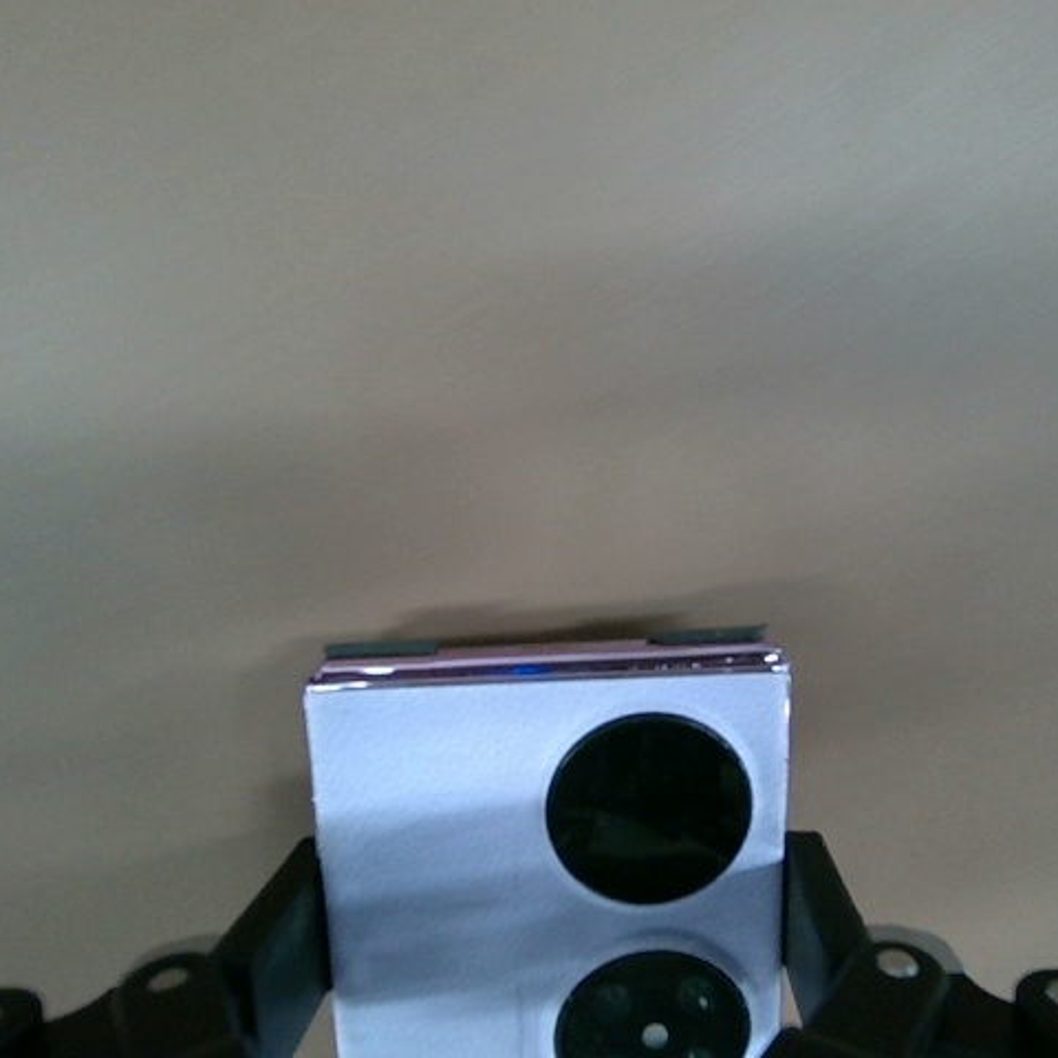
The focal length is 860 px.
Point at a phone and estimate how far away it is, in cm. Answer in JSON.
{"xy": [554, 816], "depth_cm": 13.2}
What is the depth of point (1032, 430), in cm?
16.5
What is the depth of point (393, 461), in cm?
14.2
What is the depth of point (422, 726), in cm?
13.0
